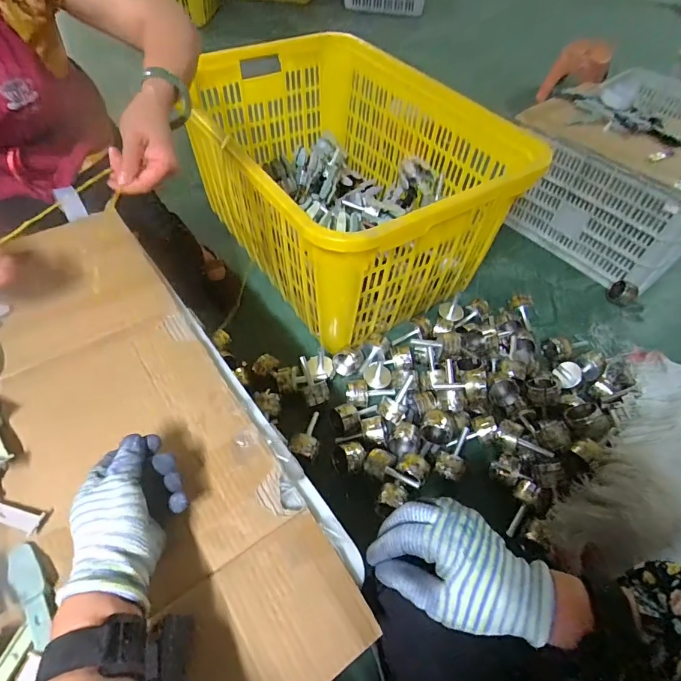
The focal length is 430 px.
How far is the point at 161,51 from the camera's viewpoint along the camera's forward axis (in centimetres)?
61.6

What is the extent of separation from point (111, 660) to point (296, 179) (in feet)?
4.268

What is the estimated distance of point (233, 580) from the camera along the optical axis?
36.6 centimetres

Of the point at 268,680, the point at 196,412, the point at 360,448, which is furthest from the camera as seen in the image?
the point at 360,448

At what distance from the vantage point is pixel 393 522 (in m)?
0.362

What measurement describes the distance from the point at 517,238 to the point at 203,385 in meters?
1.329

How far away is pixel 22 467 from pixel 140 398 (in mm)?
124

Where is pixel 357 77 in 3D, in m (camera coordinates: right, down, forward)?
(0.052, -0.827, 1.338)

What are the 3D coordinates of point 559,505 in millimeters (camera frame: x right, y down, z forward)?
(372, 280, 722)

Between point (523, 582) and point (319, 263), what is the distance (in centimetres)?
60.9

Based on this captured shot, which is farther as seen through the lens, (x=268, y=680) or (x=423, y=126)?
(x=423, y=126)

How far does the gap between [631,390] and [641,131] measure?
91.8 centimetres

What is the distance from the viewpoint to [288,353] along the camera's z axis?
1.051 m

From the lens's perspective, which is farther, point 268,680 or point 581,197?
point 581,197

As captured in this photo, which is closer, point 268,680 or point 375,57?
point 268,680

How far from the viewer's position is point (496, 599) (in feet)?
1.029

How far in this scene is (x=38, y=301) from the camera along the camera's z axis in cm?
55.3

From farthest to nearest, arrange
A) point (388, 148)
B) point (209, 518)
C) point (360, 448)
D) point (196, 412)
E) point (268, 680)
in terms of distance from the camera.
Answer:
point (388, 148)
point (360, 448)
point (196, 412)
point (209, 518)
point (268, 680)

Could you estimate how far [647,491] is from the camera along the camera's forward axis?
0.720 meters

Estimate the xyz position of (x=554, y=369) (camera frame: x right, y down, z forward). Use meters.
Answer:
(0.528, 0.072, 1.051)

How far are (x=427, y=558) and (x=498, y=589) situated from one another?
5.4 cm

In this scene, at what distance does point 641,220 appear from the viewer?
135.8 centimetres

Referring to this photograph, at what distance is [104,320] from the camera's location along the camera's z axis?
0.542 metres
